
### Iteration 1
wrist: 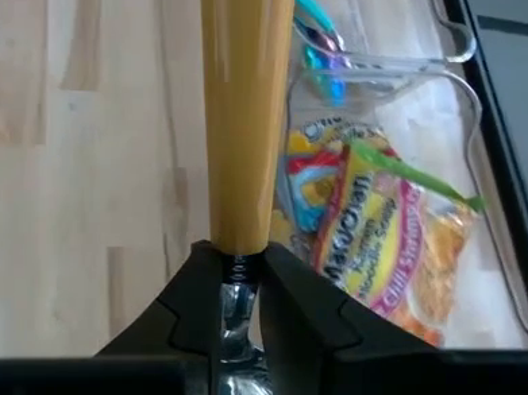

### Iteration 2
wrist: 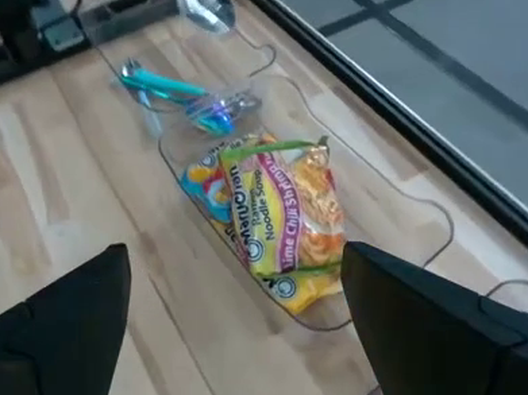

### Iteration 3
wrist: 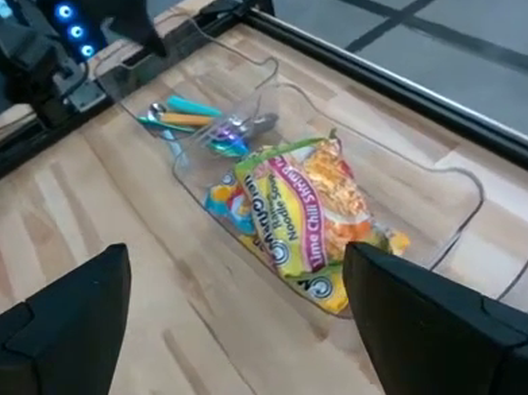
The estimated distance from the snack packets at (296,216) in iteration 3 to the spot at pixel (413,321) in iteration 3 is 12.5 inches.
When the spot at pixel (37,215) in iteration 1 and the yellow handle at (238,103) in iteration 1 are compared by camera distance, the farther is the spot at pixel (37,215) in iteration 1.
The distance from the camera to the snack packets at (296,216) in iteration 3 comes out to 15.9 inches.
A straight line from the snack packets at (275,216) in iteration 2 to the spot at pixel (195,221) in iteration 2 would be 5.1 inches long.
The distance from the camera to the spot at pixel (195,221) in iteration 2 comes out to 19.9 inches.
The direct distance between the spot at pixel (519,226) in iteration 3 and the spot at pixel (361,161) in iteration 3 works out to 6.8 inches.
